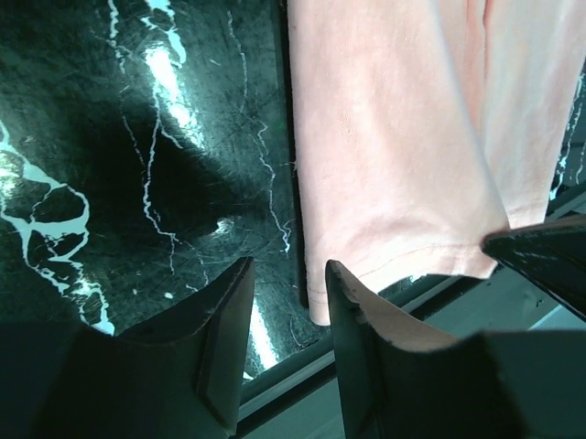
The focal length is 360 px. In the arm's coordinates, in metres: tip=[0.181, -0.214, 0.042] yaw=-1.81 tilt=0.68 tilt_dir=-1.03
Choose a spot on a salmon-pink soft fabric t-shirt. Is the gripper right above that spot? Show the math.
Salmon-pink soft fabric t-shirt: pixel (432, 104)
Spot straight below the gripper: (256, 238)
Error right in the image ≈ 0.096 m
Error up in the image ≈ 0.061 m
Image right, in the arm's axes = (cos(yaw), sin(yaw)) = (cos(-1.81), sin(-1.81)) = (-0.237, -0.972)
Image up, in the arm's axes = (-sin(yaw), cos(yaw)) = (0.972, -0.237)
Move = error right × image right + error up × image up = 0.096 × (-0.237, -0.972) + 0.061 × (0.972, -0.237) = (0.037, -0.108) m
Goal = tip + move = (0.181, -0.214) + (0.037, -0.108) = (0.218, -0.322) m
Distance to move = √(0.037² + (-0.108)²) = 0.114 m
Lined up (within 0.02 m)? 0.114 ≥ 0.02, so no
